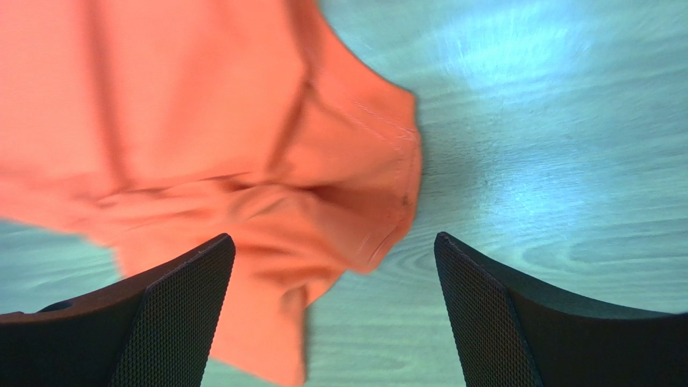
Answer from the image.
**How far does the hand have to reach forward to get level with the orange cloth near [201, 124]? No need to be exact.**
10cm more.

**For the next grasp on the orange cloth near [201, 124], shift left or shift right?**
Left, that's it.

